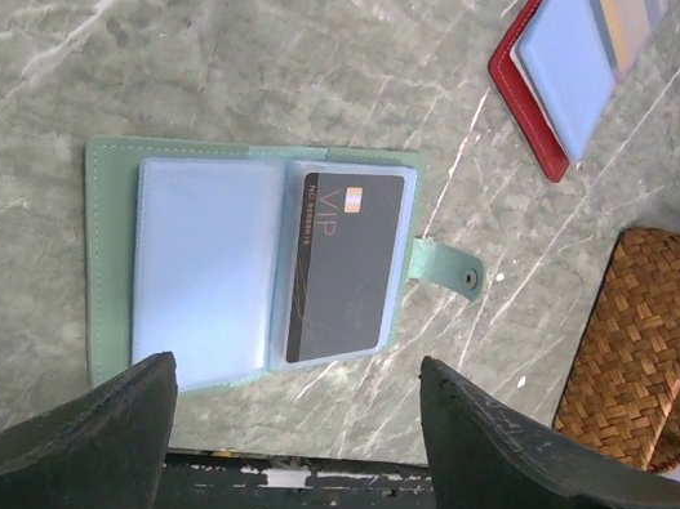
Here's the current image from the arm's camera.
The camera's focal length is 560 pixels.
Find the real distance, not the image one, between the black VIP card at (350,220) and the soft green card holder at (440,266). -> 0.072 metres
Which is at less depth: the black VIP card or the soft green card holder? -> the black VIP card
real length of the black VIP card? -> 0.085 metres
